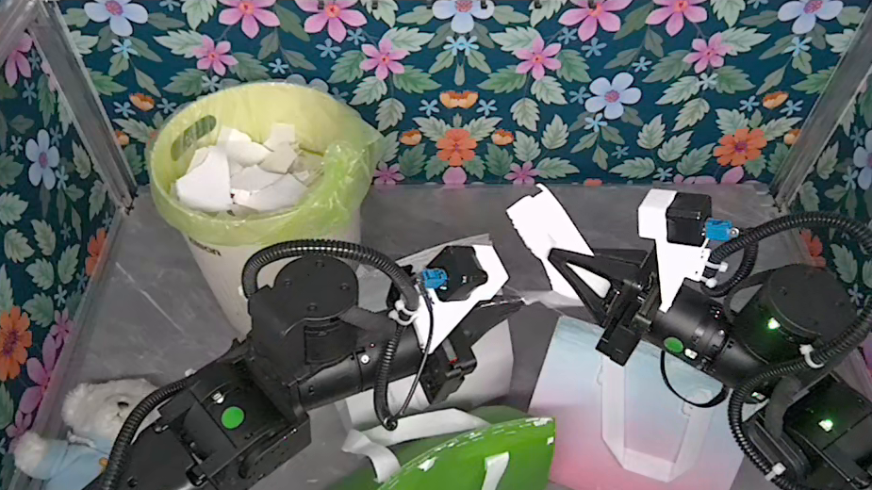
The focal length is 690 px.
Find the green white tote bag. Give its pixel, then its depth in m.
(432, 488), 0.687 m
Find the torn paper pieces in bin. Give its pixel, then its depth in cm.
(272, 173), 90.7 cm
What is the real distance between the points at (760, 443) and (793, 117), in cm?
82.4
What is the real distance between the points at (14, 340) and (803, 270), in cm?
96.7
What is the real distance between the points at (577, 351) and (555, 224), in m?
0.247
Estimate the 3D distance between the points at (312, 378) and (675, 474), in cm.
47.7
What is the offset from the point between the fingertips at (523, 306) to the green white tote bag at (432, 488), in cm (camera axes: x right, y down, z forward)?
-7.6, 18.9, 10.2
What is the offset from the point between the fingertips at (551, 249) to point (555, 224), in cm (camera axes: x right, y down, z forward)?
0.1, -2.1, -1.8
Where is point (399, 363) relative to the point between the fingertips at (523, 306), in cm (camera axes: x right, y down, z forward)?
-10.4, 3.8, -6.4
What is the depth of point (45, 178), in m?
1.040
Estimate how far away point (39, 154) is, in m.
1.027
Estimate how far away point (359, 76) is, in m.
1.093
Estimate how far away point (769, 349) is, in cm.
49.5
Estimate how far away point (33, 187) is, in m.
1.015
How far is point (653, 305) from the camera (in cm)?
54.0
